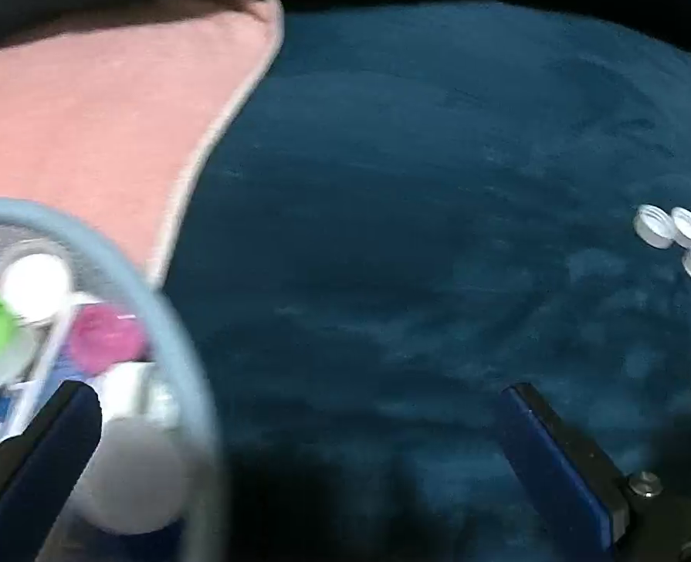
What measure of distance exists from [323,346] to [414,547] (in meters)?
0.111

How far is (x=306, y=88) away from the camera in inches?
13.68

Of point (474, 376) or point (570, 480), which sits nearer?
point (570, 480)

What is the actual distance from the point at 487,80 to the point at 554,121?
6.7 centimetres

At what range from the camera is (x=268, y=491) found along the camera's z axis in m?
0.205

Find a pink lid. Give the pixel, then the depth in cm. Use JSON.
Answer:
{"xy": [105, 337], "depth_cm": 16.9}

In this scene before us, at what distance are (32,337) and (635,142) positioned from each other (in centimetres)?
44.2

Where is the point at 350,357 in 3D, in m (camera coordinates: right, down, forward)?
(0.003, 0.038, 0.237)

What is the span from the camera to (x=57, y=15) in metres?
0.380

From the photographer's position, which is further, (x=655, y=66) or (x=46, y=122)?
(x=655, y=66)

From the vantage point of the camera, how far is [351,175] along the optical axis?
0.299m

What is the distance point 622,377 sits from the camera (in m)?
0.233

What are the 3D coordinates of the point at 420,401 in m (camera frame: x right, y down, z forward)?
(0.037, 0.059, 0.227)

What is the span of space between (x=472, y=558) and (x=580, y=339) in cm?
13.1

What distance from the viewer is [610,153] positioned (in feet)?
1.093

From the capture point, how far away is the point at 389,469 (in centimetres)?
21.2

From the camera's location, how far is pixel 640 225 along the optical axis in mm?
285

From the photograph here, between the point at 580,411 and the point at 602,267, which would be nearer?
the point at 580,411
